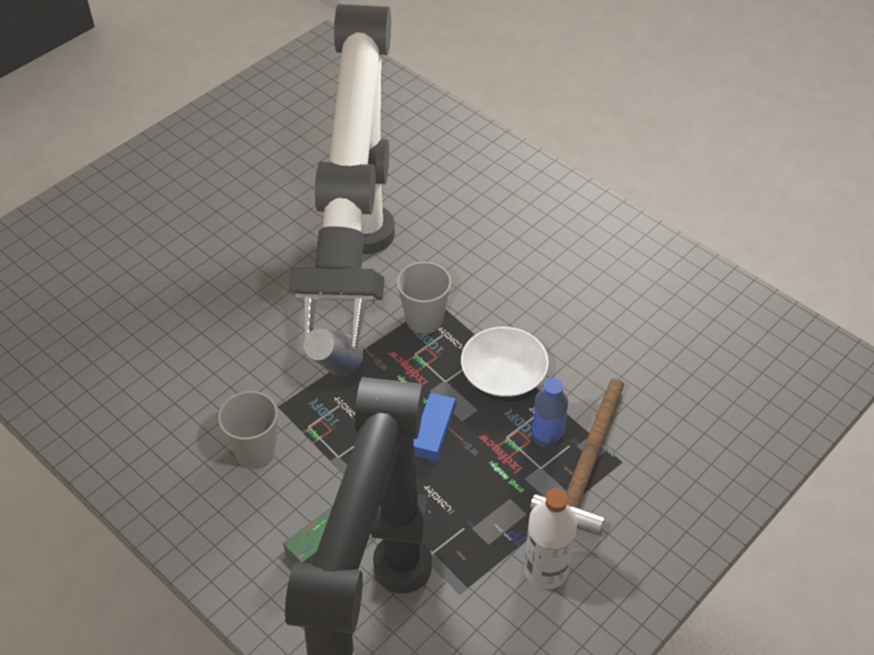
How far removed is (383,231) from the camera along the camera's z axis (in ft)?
7.01

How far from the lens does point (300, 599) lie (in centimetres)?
122.4

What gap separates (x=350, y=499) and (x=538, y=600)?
0.53 m

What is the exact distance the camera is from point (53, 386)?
195.8 centimetres

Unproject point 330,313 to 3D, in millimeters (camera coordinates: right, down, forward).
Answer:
(-187, -25, 2059)

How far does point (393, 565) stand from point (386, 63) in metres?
1.22

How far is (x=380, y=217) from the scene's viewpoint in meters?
2.13

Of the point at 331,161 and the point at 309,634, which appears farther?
the point at 331,161

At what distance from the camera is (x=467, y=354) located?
1963 millimetres

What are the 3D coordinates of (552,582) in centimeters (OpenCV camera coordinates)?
(16.9, 37.2, 170.7)

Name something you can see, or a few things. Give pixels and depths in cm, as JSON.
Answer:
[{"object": "bottle", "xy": [550, 541], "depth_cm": 161.3}, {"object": "cup", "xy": [424, 287], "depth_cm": 203.6}]

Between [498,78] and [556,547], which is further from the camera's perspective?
[498,78]

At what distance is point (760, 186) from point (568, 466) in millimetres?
1763

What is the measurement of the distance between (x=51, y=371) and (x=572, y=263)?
931mm

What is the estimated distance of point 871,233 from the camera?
3.22 m

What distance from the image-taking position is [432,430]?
186.9 cm

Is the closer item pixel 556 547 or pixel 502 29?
pixel 556 547

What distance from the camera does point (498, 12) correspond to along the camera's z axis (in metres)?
3.87
